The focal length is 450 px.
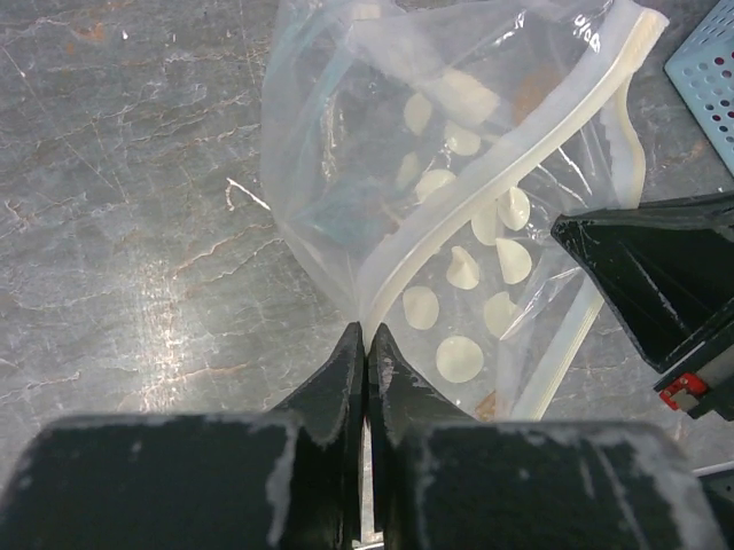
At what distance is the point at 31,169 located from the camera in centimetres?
31.2

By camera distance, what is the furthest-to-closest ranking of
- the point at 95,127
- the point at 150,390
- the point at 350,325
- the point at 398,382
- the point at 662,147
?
the point at 662,147, the point at 150,390, the point at 95,127, the point at 350,325, the point at 398,382

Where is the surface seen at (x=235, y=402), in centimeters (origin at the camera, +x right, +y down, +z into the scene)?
(-11.3, 10.5, 36.4)

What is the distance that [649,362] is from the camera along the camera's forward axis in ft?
0.576

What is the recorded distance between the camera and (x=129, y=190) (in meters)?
0.330

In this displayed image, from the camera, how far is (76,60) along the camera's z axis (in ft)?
1.028

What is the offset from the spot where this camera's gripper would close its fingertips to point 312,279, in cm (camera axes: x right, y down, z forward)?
(-4.9, -1.5, 22.4)

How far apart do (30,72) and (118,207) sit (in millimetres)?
105

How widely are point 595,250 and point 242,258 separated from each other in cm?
25.8

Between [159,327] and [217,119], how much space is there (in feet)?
0.544

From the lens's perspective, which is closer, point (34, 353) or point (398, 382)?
point (398, 382)

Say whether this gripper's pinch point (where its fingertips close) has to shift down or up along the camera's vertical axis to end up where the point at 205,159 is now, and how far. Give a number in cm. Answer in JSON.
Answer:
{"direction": "up", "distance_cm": 10.7}

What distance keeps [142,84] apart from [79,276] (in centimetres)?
14.9

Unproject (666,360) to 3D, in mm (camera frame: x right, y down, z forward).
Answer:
(112, 33, 169)

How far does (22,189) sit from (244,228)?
6.03 inches

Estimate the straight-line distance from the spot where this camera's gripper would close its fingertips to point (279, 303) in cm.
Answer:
23.1

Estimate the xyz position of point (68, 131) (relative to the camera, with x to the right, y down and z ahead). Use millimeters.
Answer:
(-218, -102, 316)

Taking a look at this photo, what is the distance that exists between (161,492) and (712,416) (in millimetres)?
655

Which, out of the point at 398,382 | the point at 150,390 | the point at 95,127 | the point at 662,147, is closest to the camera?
the point at 398,382

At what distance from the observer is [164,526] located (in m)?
0.029

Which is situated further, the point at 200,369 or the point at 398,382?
the point at 200,369

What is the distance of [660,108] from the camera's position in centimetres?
45.9

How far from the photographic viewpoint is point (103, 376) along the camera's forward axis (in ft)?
1.100

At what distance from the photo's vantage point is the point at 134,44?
1.058 feet

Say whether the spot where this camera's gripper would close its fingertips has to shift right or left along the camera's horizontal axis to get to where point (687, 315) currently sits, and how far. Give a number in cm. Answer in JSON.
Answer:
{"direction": "right", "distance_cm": 11.8}

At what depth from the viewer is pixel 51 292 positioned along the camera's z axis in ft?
1.053

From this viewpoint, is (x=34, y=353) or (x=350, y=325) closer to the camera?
(x=350, y=325)
